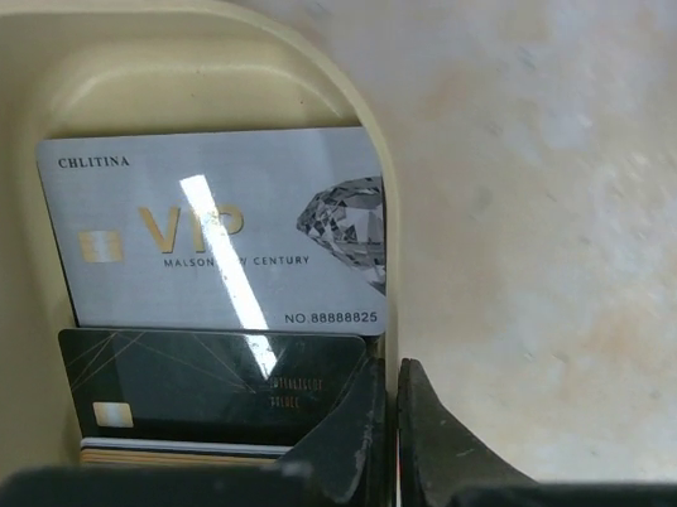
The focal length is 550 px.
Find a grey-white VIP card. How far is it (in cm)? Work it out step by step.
Location: (219, 226)
Opposite edges: (57, 241), (384, 230)
Size in the image = sqrt((384 - 57)^2 + (241 - 230)^2) = 327 px
True size: about 9.8 cm
Depth = focal length * true size / size in the image = 550 * 9.8 / 327 = 16.5 cm
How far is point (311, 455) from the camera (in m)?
0.083
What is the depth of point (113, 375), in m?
0.170
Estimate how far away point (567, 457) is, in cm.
18.8
